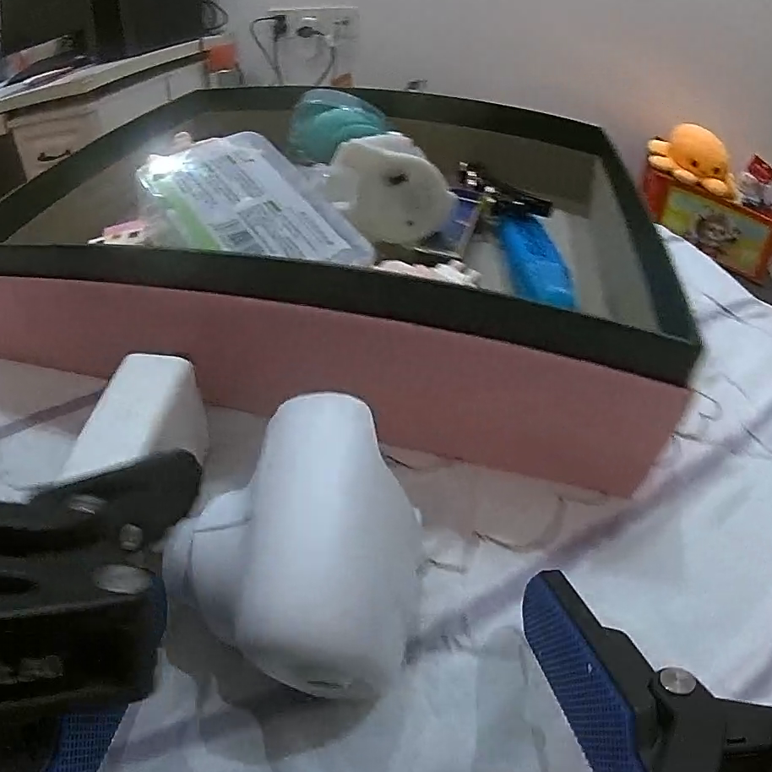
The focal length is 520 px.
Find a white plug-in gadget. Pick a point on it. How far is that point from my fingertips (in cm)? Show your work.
Where the fingertips would meet: at (345, 583), depth ≈ 12.9 cm
White plug-in gadget: at (301, 568), depth ≈ 9.1 cm
Forward = object depth - fingertip depth = 9.1 - 12.9 = -3.8 cm
Right of the fingertips ≈ -0.8 cm
Down from the fingertips ≈ -1.4 cm
Distance = √(forward² + right² + down²) = √((-3.8)² + (-0.8)² + (-1.4)²) = 4.1 cm
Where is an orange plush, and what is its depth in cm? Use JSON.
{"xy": [696, 155], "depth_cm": 74.5}
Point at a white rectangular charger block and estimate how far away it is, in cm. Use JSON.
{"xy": [147, 411], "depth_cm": 12.7}
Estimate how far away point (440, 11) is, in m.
0.890
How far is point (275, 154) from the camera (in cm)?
19.0
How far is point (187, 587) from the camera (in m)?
0.107
